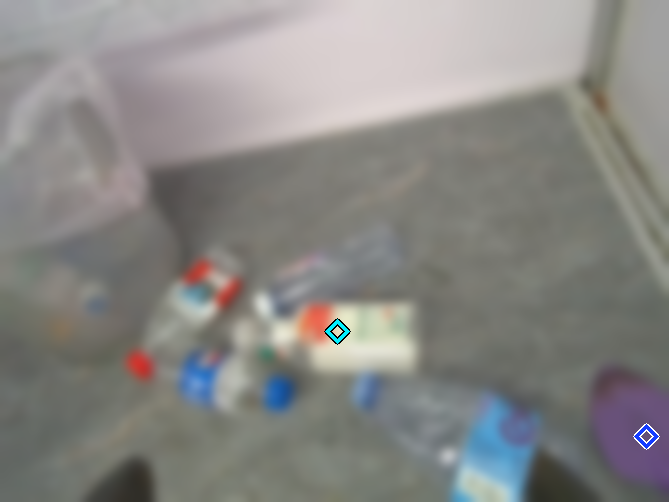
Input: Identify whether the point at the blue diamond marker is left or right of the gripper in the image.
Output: right
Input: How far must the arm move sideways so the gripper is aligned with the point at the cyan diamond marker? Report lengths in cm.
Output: 0.2 cm to the right
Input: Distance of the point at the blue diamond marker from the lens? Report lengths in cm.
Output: 35.6 cm
